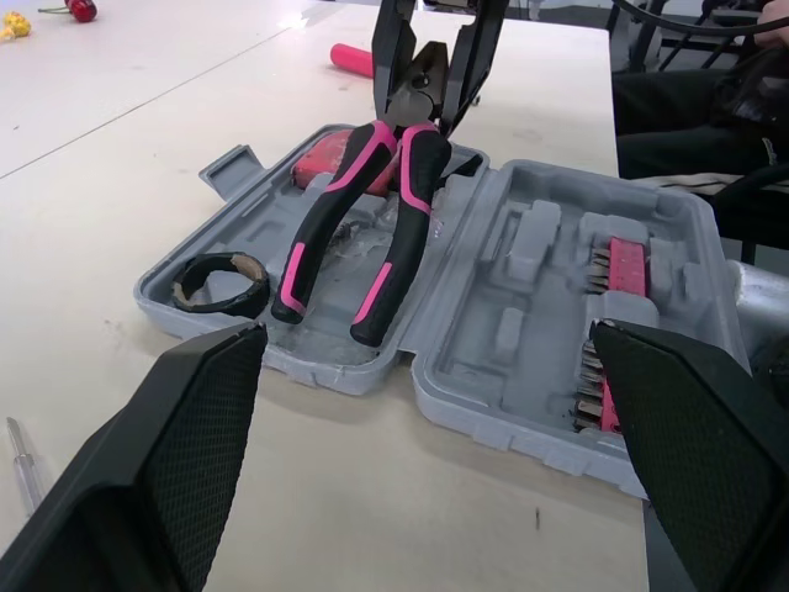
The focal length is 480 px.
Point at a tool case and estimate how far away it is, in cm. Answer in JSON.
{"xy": [494, 317], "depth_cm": 22.4}
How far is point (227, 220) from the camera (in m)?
0.257
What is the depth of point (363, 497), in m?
0.170
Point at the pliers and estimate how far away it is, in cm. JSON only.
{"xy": [407, 123], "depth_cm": 22.4}
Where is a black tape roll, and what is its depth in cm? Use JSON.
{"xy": [248, 305], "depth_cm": 21.1}
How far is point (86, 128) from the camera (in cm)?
38.9
